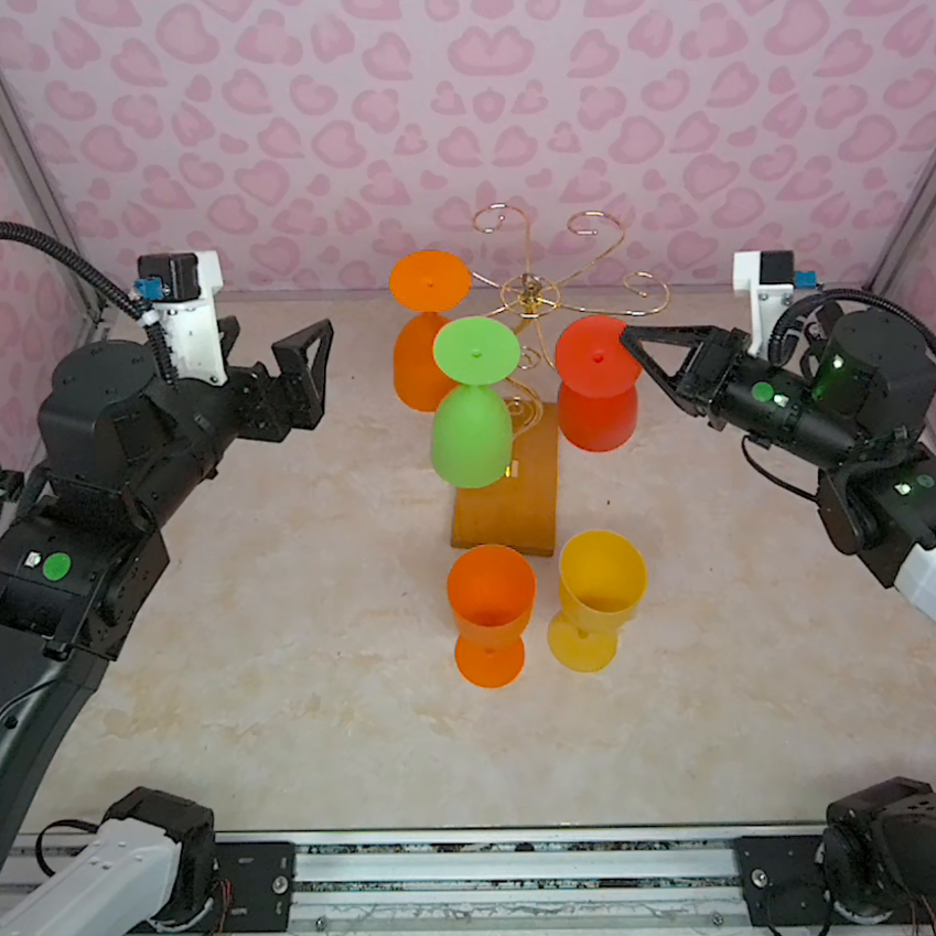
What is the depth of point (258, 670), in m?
0.88
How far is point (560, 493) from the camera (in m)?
1.01
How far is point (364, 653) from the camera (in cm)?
89.0
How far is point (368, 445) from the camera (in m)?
1.06
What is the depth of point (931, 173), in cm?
109.5
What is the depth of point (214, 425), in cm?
55.2
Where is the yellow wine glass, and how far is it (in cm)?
(601, 581), 83.5 cm
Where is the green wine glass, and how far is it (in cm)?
(474, 425), 76.2 cm
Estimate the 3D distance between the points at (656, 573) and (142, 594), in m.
0.64
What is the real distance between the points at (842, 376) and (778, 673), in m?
0.47
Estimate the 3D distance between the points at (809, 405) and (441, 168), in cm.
63.4
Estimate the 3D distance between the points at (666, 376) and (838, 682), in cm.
45.2
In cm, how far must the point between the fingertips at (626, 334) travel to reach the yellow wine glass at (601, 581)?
27.8
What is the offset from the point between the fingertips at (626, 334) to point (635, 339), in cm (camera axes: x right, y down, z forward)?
0.6, 0.4, -0.8
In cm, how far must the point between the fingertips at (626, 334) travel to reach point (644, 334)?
1.7
